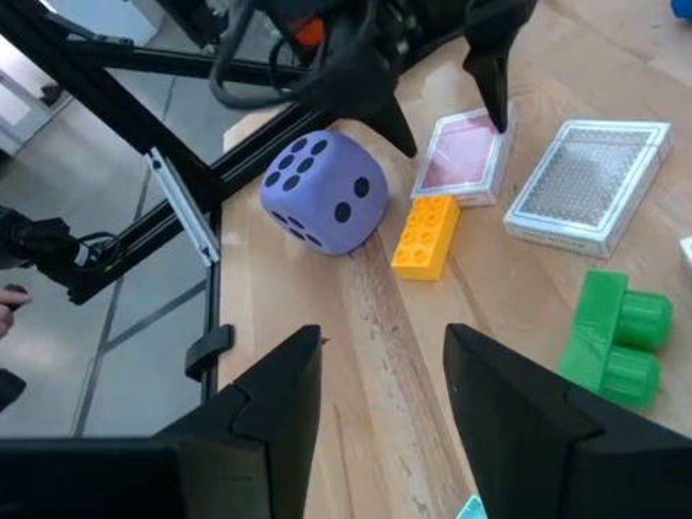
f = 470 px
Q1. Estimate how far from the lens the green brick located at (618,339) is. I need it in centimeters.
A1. Roughly 23.0cm from the viewpoint.

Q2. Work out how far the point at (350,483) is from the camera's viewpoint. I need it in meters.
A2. The depth is 0.288m.

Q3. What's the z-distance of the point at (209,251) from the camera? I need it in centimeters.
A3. That's 53.3cm.

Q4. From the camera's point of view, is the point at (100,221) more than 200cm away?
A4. Yes

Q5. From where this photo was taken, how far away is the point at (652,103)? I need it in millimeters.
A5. Maybe 323mm.

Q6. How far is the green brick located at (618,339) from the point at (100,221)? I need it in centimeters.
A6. Estimated: 360.5cm.

